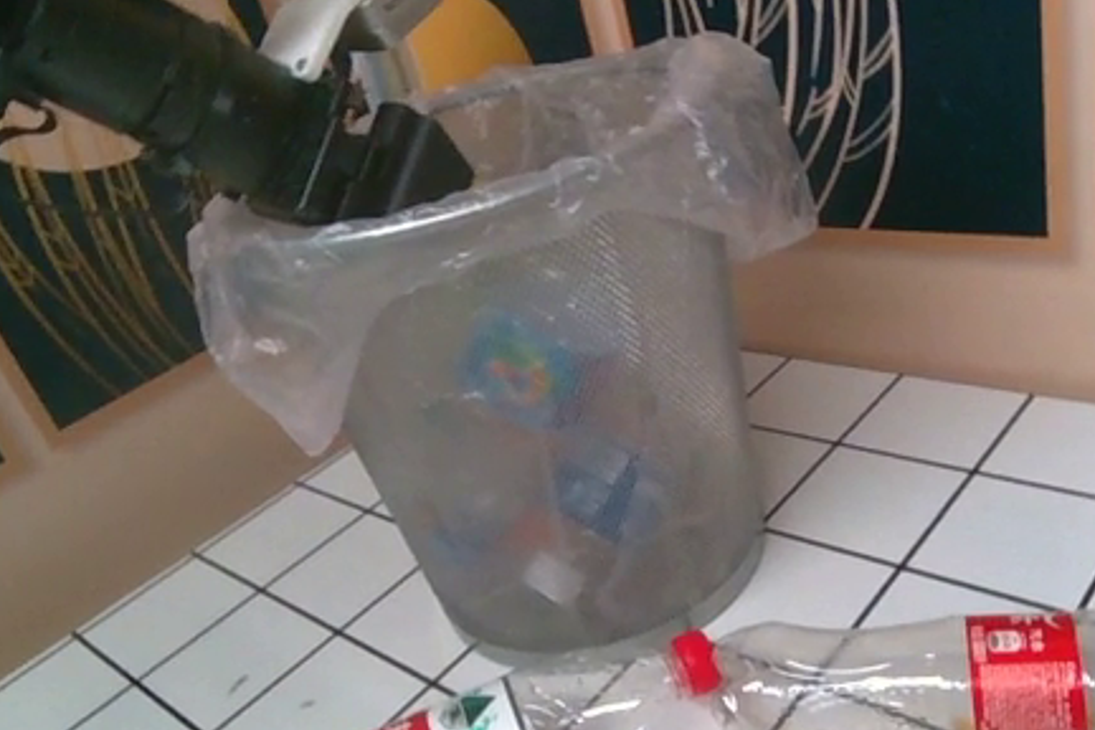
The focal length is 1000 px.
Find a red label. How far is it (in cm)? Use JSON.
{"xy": [1027, 675], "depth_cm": 42.0}
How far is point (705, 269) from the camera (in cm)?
48.5
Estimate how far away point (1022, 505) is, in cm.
59.7
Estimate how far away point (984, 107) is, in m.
0.619
